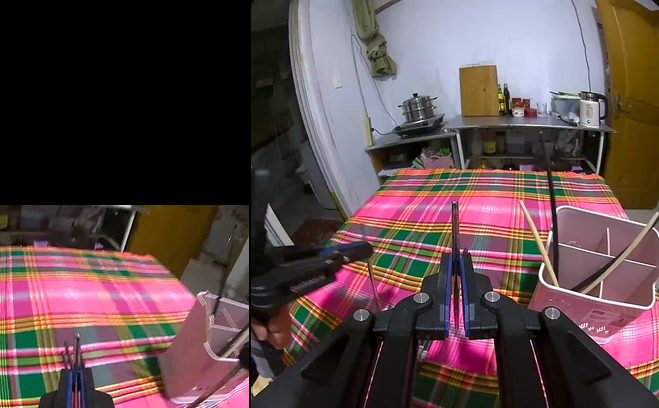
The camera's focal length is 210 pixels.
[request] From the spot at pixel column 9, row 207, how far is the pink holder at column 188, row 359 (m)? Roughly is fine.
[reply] 1.42 metres
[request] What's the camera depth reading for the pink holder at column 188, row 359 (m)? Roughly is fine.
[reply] 0.29 metres
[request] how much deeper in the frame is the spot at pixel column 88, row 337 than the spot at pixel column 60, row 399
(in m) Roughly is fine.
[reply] 0.25 metres
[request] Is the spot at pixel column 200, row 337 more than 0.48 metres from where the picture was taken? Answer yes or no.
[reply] no
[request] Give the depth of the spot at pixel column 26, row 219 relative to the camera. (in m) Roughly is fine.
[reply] 1.29 metres
